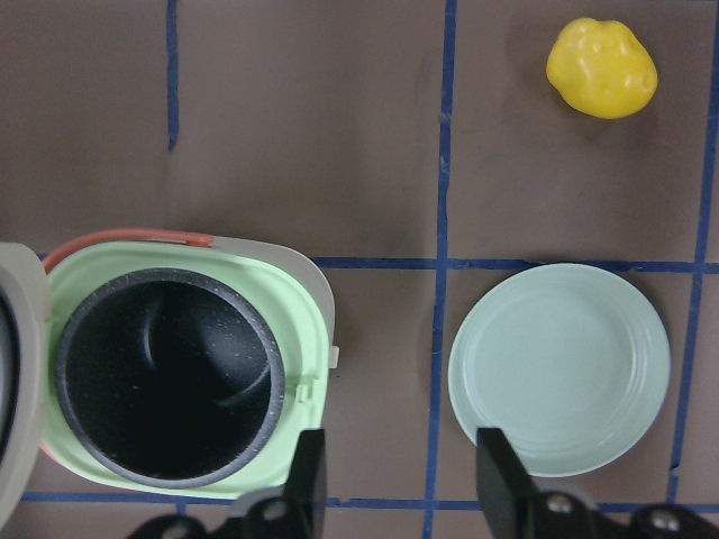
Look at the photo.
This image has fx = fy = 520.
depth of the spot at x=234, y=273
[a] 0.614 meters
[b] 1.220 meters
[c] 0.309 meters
c
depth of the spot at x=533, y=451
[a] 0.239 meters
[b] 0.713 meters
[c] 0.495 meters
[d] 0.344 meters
c
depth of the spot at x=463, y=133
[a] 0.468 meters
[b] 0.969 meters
a
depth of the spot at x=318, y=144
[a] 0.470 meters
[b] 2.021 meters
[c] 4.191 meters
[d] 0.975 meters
a
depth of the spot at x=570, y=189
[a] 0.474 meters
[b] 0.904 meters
a
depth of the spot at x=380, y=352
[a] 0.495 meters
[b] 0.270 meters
a
